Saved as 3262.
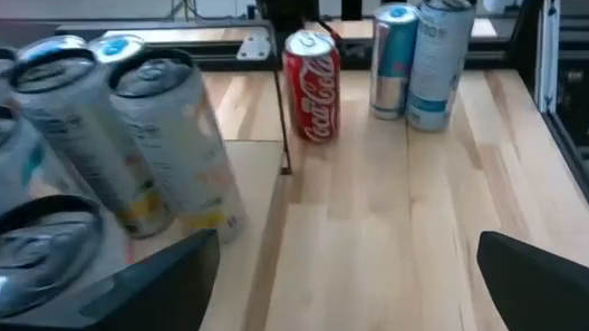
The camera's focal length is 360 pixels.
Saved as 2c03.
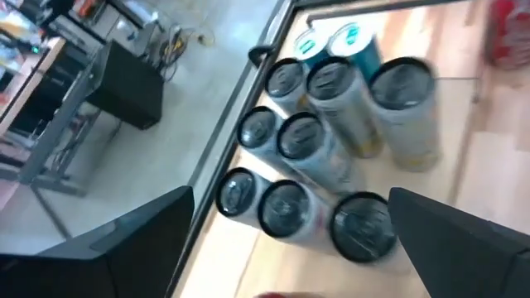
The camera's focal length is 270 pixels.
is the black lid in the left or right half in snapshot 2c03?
right
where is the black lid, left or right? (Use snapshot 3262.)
left
